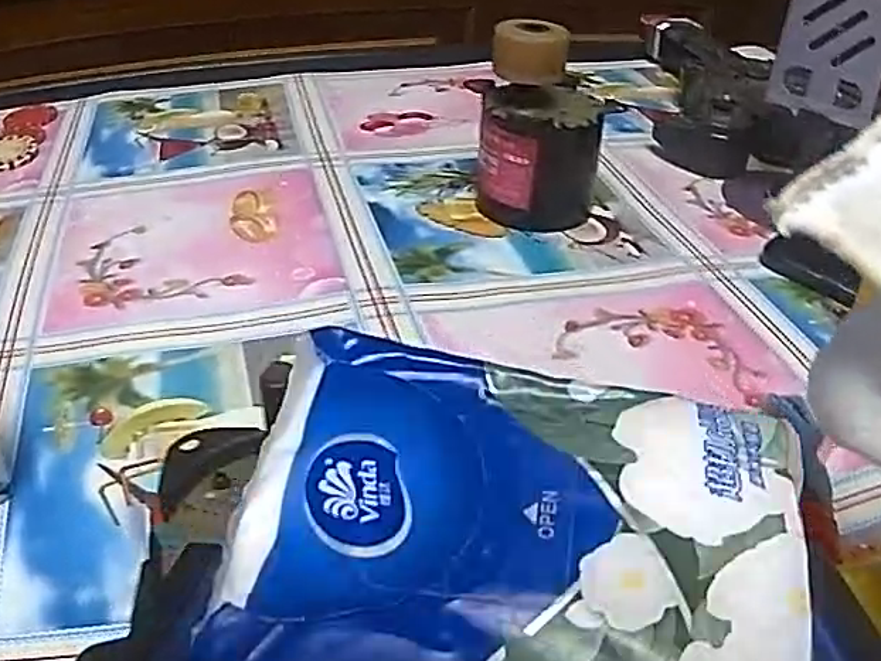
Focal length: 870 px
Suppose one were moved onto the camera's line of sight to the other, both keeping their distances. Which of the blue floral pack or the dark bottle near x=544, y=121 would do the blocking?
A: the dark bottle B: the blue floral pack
B: the blue floral pack

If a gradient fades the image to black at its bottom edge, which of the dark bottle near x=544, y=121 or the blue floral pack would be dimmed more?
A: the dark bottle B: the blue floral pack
B: the blue floral pack

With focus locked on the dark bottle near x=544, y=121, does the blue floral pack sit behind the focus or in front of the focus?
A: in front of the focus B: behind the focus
A: in front of the focus

